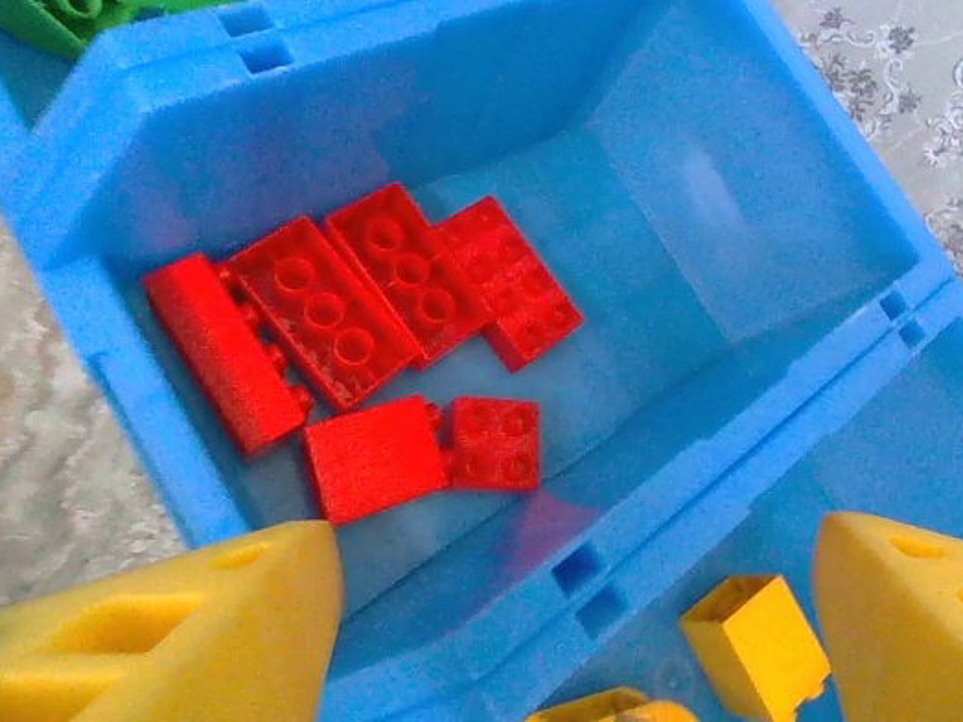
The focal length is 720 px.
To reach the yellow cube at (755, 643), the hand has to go right.
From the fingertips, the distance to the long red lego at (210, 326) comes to 171 millimetres.
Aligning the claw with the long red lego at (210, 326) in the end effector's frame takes 112 millimetres left and 35 millimetres down.
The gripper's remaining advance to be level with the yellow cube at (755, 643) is 104 millimetres.
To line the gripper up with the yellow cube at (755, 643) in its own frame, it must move 152 millimetres down.
